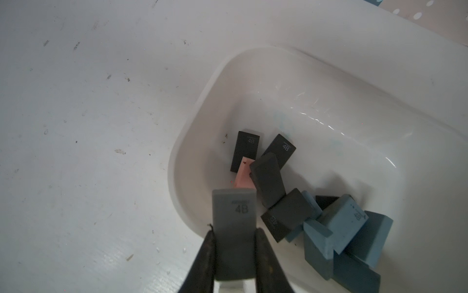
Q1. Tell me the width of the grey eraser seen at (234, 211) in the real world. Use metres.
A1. Around 0.022 m

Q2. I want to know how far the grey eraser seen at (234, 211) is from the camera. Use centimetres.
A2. Around 9.0 cm

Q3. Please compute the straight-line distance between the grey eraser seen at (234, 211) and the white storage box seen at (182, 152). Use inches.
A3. Around 2.6 in

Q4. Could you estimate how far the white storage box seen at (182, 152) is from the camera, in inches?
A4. Around 5.2 in

